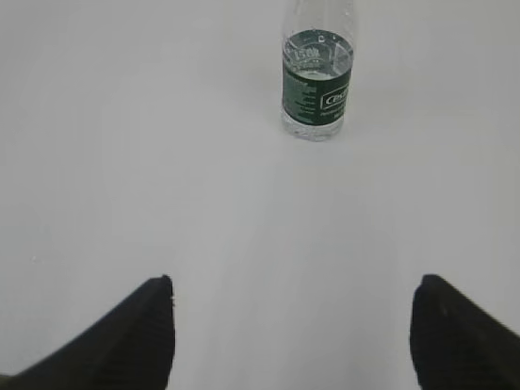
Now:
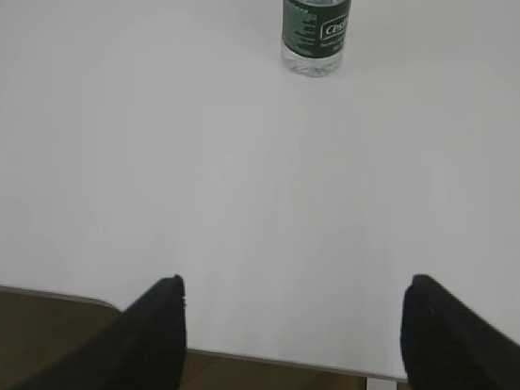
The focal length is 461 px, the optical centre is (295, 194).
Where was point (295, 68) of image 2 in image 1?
[296, 132]
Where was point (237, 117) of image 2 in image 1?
[238, 185]
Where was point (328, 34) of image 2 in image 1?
[328, 104]
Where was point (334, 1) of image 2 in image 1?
[334, 74]
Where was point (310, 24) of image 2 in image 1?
[310, 96]
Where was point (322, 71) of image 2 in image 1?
[323, 136]
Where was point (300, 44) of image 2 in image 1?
[300, 113]
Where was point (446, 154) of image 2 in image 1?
[451, 222]
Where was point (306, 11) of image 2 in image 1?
[306, 84]
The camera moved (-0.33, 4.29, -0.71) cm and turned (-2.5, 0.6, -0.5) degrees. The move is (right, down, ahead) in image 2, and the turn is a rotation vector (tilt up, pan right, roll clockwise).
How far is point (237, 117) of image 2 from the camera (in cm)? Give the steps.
In image 1: (238, 185)
Lens distortion: small
Corrected for the turn = (238, 185) rotated by (2.5, -0.6, 0.5) degrees = (233, 164)
Shift in y = 164 - 117 = 47 px
Pixels from centre = 164 - 194 = -30 px
Depth = (focal length · move down - pixels from centre · move ahead) / shift = (461 · 4.29 - (-30) · (-0.71)) / 47 = (1977.69 - 21.3) / 47 = 1956.39 / 47 = 41.6 cm
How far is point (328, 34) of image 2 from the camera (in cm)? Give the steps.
In image 1: (328, 104)
Lens distortion: small
Corrected for the turn = (328, 104) rotated by (2.5, -0.6, 0.5) degrees = (324, 83)
Shift in y = 83 - 34 = 49 px
Pixels from centre = 83 - 194 = -111 px
Depth = (focal length · move down - pixels from centre · move ahead) / shift = (461 · 4.29 - (-111) · (-0.71)) / 49 = (1977.69 - 78.81) / 49 = 1898.88 / 49 = 38.8 cm
